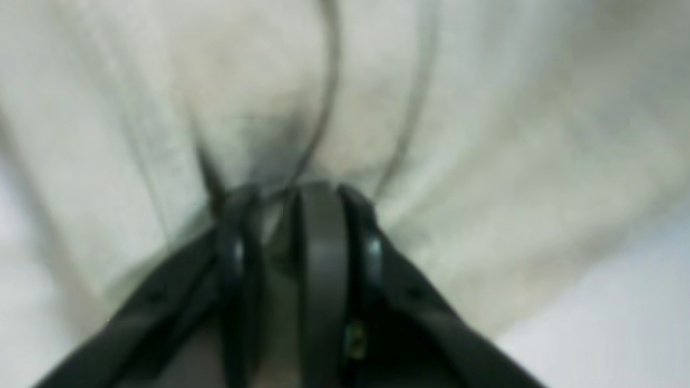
Tell me how far into the scene the spot at (122, 146) sits, measured from the camera. Use centimetres. Format: JSON
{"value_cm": 11.1}
If I'm looking through this camera, how far away is the spot at (345, 223)? Use centimetres. Format: JSON
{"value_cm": 9.7}
I'd like to know the distance between the spot at (27, 137) and the spot at (122, 146). Use centimetres. Format: JSON
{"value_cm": 2.2}
Is the spot at (27, 137) farther from the camera than the spot at (179, 285)? Format: JSON
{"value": true}
Where along the depth axis is the spot at (222, 21), counting from the camera? Use centimetres. Format: JSON
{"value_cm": 11.4}
